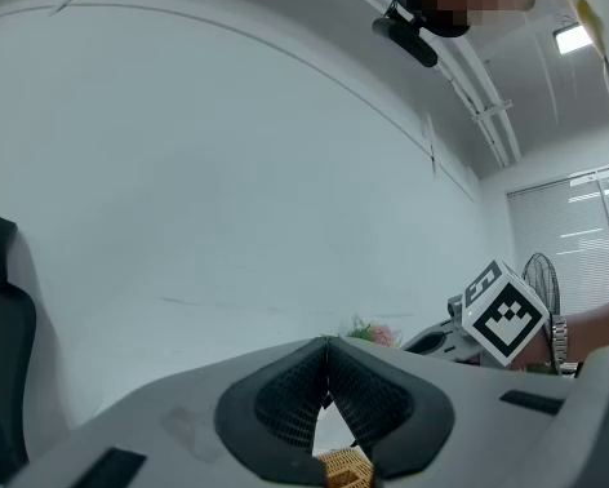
For pixel (363, 236) and pixel (439, 80), whose distance to the camera is larger?
a) pixel (439, 80)
b) pixel (363, 236)
-> a) pixel (439, 80)
Find the depth of pixel (173, 333).
a) 41 cm
b) 64 cm
-> a) 41 cm
Estimate the camera's range to pixel (345, 140).
a) 78 cm
b) 41 cm
c) 147 cm
-> a) 78 cm
Work out which of pixel (479, 103) and pixel (159, 142) is closer to the camera.
a) pixel (159, 142)
b) pixel (479, 103)
-> a) pixel (159, 142)
Camera-to-pixel (501, 207) range?
a) 161 cm
b) 74 cm
-> a) 161 cm
How distant is pixel (479, 103) from pixel (363, 236)?
a) 176 cm
b) 289 cm
c) 108 cm
d) 66 cm
-> a) 176 cm
